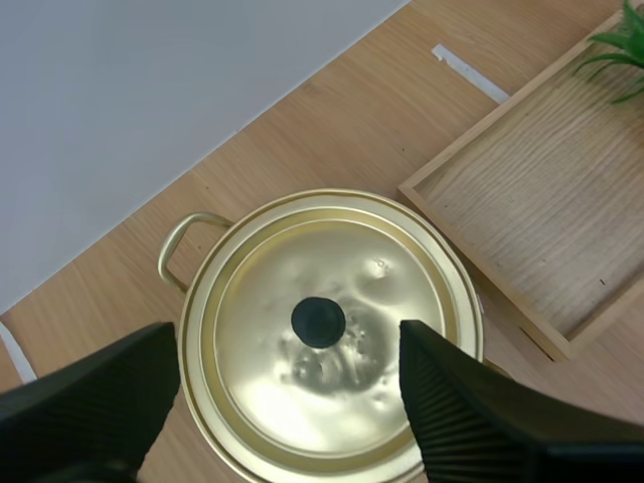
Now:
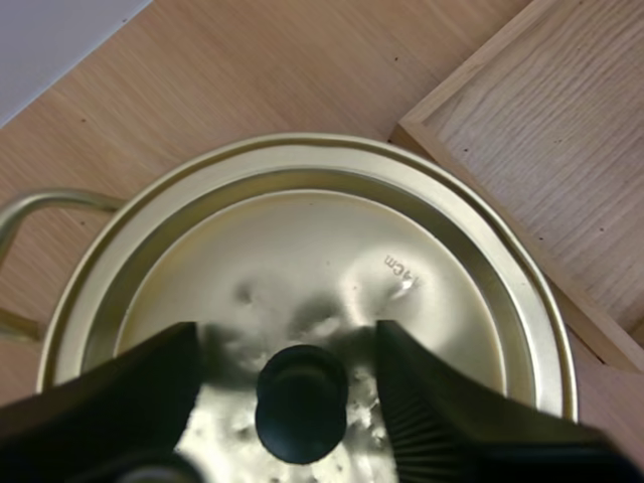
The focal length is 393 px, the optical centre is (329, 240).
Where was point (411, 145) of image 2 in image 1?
[406, 202]
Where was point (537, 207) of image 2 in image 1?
[497, 245]
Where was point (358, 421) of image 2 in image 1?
[351, 345]
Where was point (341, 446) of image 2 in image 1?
[340, 358]
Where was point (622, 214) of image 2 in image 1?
[560, 251]
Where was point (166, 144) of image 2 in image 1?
[254, 201]
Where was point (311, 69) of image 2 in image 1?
[347, 157]
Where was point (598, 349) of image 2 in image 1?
[544, 347]
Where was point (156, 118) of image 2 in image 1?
[250, 186]
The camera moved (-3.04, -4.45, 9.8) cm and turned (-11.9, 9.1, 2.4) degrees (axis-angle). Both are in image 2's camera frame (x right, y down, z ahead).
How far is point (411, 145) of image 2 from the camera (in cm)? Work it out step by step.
In image 1: (406, 202)
Lens distortion: small
Corrected for the turn = (406, 202) rotated by (11.9, -9.1, -2.4) degrees = (341, 116)
Shift in x = 341 - 411 = -70 px
Pixels from centre = 341 - 329 = 12 px
Depth = (focal length * move right - pixels from centre * move ahead) / shift = (393 * (-3.04) - 12 * 9.8) / (-70) = (-1194.72 - 117.6) / (-70) = -1312.32 / (-70) = 18.7 cm
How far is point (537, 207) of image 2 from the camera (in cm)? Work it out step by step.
In image 1: (497, 245)
Lens distortion: small
Corrected for the turn = (497, 245) rotated by (11.9, -9.1, -2.4) degrees = (428, 159)
Shift in x = 428 - 537 = -109 px
Pixels from centre = 428 - 329 = 99 px
Depth = (focal length * move right - pixels from centre * move ahead) / shift = (393 * (-3.04) - 99 * 9.8) / (-109) = (-1194.72 - 970.2) / (-109) = -2164.92 / (-109) = 19.9 cm
